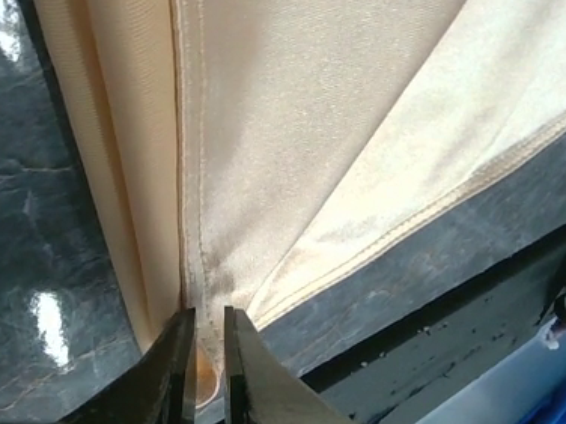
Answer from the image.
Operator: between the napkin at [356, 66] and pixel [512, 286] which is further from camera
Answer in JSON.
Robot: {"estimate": "pixel [512, 286]"}
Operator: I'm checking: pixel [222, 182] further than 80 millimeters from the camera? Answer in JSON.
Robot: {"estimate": true}
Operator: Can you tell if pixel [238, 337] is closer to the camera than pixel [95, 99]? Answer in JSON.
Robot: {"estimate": false}
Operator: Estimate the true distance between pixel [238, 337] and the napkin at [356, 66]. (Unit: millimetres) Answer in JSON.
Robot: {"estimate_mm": 70}
